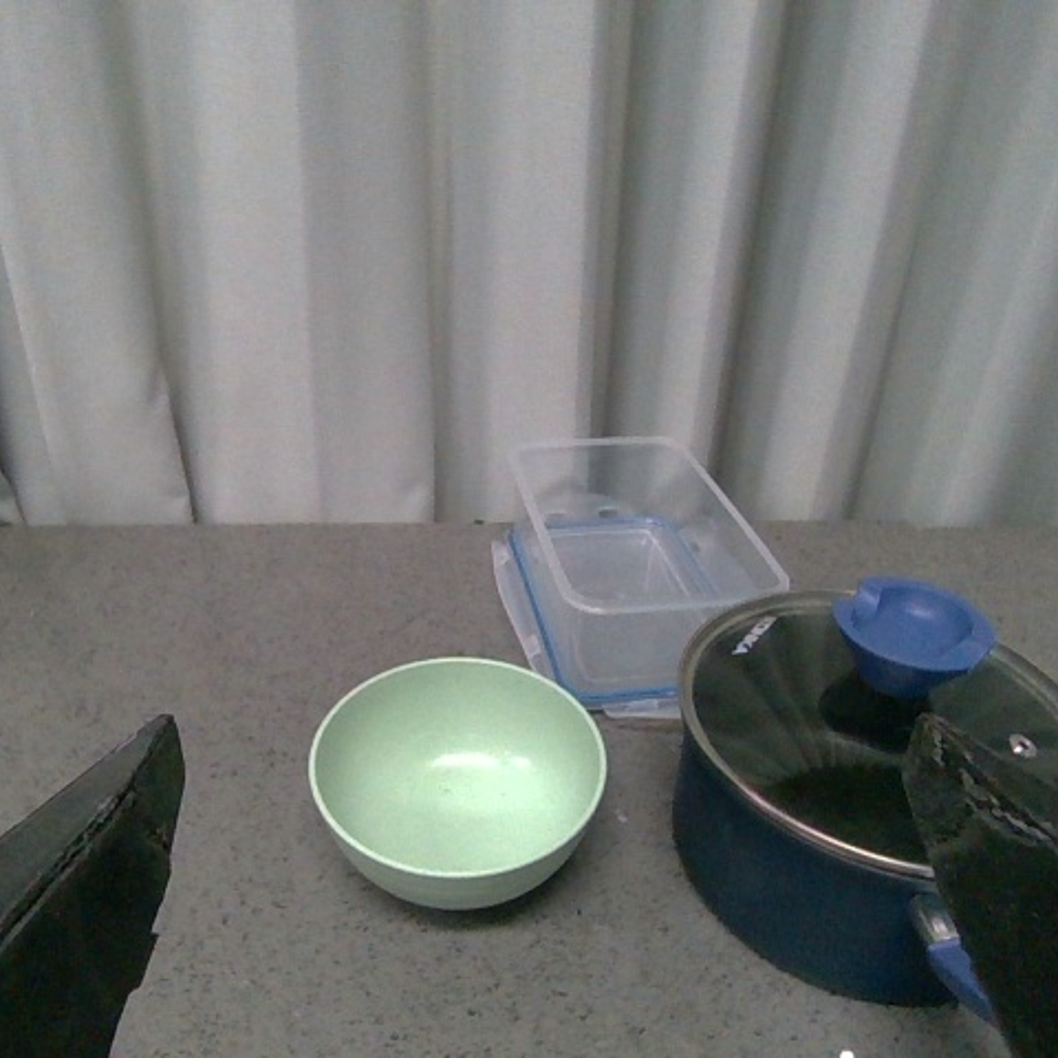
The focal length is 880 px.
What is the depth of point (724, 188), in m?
0.574
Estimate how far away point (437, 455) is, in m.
0.686
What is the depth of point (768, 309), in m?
0.648
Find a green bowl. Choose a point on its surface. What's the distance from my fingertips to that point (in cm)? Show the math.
Where the fingertips would meet: pixel (523, 737), depth ≈ 10.0 cm
Green bowl: pixel (455, 776), depth ≈ 44.7 cm
Ahead = object depth − fingertip depth = 44.7 − 10.0 = 34.7 cm
Right of the fingertips ≈ -0.8 cm
Down from the fingertips ≈ 9.8 cm
Distance = √(ahead² + right² + down²) = √(34.7² + (-0.8)² + 9.8²) = 36.1 cm
